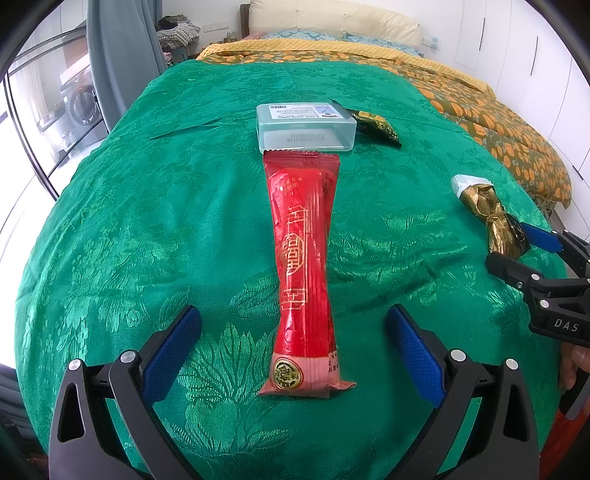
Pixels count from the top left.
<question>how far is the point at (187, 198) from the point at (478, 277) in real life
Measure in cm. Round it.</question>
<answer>approx. 23 cm</answer>
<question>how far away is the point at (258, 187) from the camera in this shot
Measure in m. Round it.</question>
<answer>approx. 0.17 m</answer>
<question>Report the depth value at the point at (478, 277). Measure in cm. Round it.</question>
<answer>approx. 12 cm</answer>
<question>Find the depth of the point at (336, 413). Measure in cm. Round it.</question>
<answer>approx. 8 cm</answer>
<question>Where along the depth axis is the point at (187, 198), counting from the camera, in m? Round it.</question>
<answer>approx. 0.16 m</answer>
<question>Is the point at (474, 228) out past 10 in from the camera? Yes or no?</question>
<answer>no</answer>
